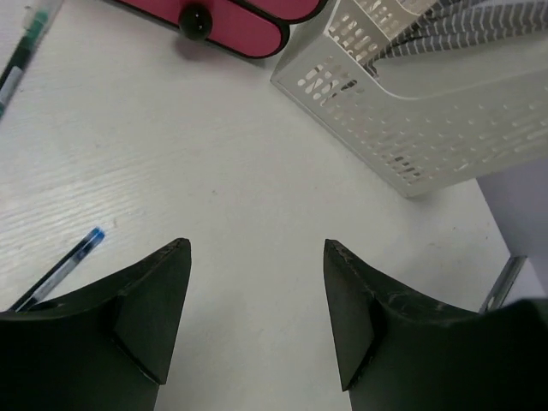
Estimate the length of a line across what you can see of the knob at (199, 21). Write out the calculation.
Actual span ≈ 2.8 cm
Endpoints: (179, 21), (211, 21)
Span in pixels = 211 - 179 = 32 px
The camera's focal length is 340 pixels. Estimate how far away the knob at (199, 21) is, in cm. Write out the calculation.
Distance = focal length * actual span / span in pixels = 340 * 2.8 / 32 = 29.7 cm
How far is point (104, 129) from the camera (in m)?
0.268
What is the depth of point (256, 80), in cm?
37.5
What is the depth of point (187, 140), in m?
0.308
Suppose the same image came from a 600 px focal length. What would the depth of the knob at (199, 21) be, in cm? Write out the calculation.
Distance = focal length * actual span / span in pixels = 600 * 2.8 / 32 = 52.5 cm
